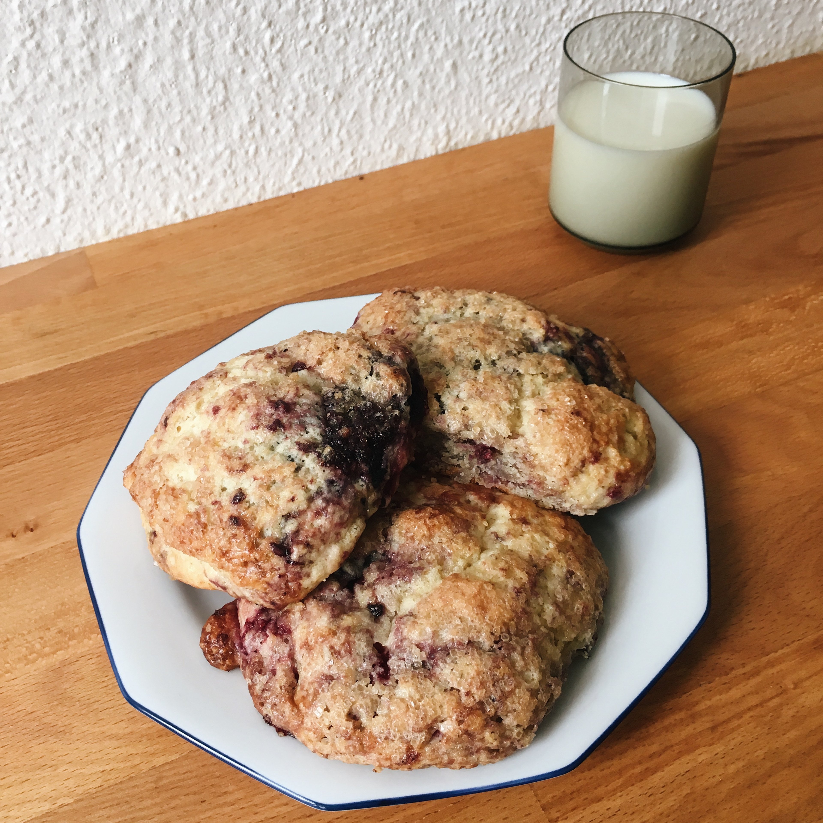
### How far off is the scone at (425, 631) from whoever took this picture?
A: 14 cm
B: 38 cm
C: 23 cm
B

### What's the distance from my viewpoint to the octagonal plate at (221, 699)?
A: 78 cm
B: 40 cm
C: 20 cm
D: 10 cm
B

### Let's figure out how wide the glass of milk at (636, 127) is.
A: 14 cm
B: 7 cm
B

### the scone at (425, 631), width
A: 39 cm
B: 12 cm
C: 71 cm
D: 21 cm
B

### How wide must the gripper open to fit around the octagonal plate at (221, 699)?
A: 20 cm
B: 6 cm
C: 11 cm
A

